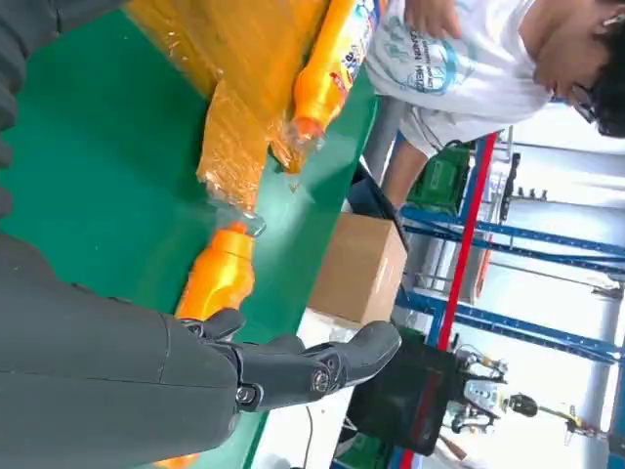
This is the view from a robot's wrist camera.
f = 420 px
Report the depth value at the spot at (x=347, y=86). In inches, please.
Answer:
about 25.0 in
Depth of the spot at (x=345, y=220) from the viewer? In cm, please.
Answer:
about 89.8 cm
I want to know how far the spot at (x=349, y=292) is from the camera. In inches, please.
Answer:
about 33.1 in
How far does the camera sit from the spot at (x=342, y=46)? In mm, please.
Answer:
about 613 mm
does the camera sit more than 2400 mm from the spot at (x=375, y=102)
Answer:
no
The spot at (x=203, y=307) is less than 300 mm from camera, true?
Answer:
no
